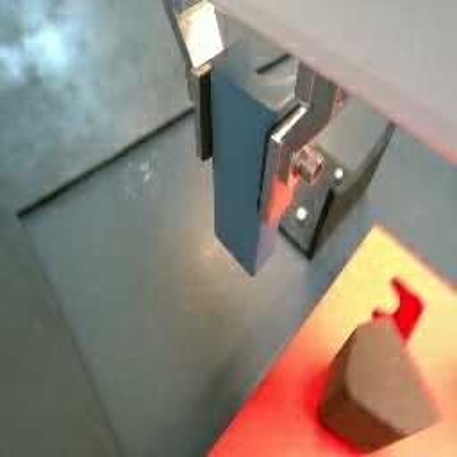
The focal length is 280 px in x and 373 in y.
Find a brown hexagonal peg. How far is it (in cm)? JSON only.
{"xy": [375, 397], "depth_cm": 12.7}
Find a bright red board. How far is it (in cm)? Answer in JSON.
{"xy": [279, 418], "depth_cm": 16.7}
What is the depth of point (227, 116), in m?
0.134
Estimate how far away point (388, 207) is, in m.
0.331
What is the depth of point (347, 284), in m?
0.215
